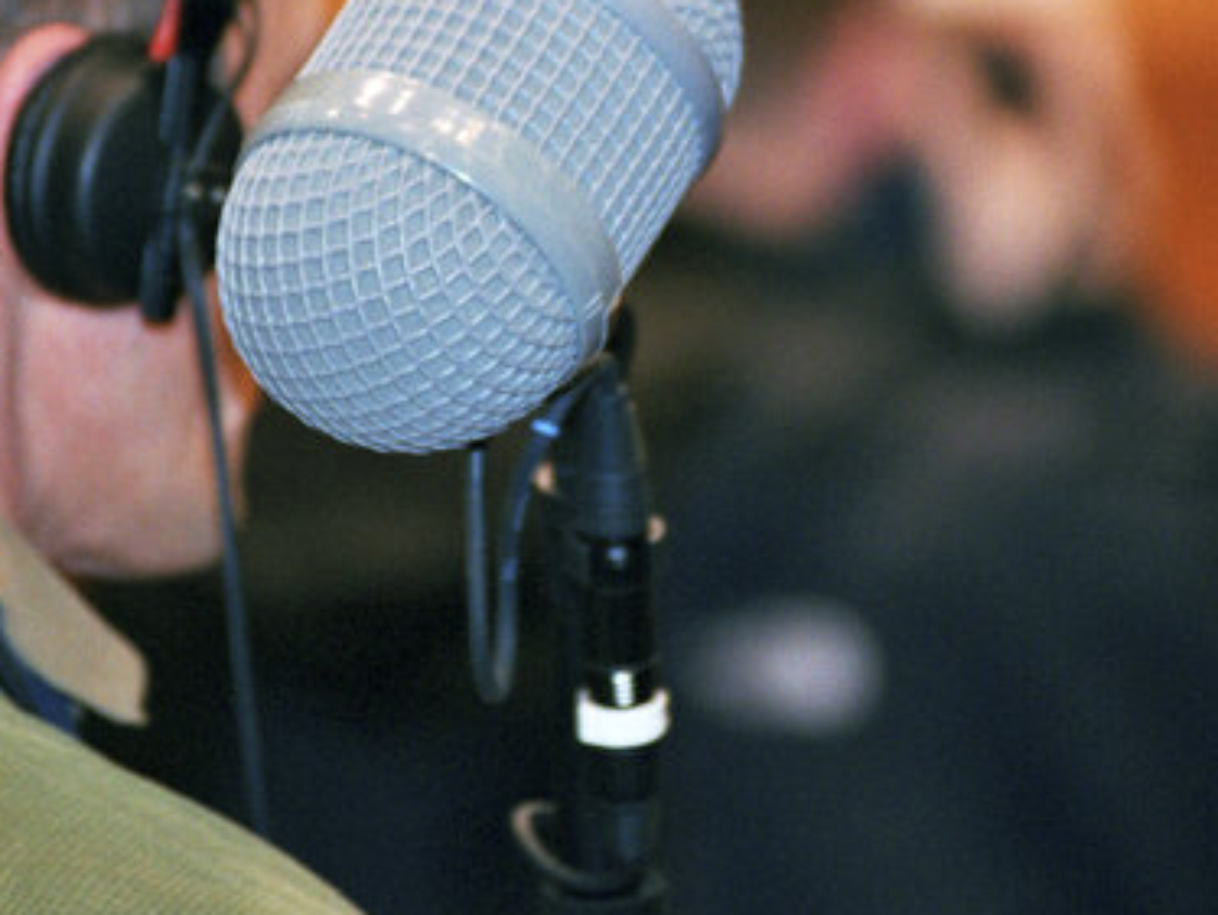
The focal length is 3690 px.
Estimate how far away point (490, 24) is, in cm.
79.8
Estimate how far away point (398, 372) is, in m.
0.799
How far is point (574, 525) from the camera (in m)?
0.891
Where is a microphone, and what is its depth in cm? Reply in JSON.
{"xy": [477, 154], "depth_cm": 78.1}
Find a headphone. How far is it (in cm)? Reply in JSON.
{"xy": [167, 83], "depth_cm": 94.7}
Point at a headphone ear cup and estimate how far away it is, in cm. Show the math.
Pixel: (89, 170)
Edges: (73, 297), (102, 34)
Span in the image = sqrt((102 - 73)**2 + (297 - 34)**2) = 265 px
Real span ~ 6.8 cm
Depth = focal length * real span / span in the image = 3690 * 6.8 / 265 = 94.7 cm
